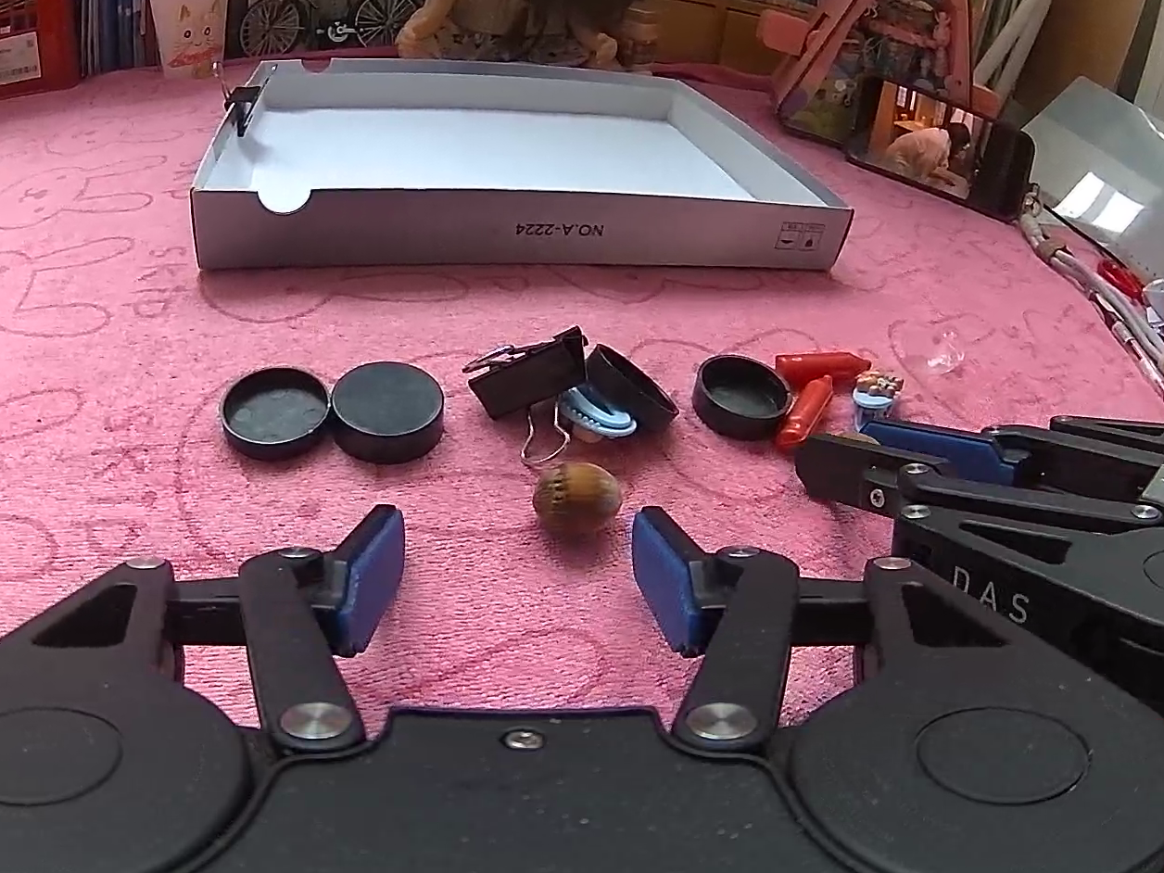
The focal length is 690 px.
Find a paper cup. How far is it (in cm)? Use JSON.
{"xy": [190, 1], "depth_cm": 45.3}
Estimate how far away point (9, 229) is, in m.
0.273
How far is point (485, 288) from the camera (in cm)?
27.2
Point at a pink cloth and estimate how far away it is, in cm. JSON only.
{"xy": [5, 398], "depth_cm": 18.6}
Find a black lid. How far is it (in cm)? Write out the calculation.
Position in the image: (385, 407)
Endpoints: (333, 412), (443, 412)
Size in the image = 443 − 333 = 110 px
Real size ≈ 3.2 cm
Depth = focal length × real size ÷ size in the image = 690 × 3.2 ÷ 110 = 20.1 cm
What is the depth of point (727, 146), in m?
0.421
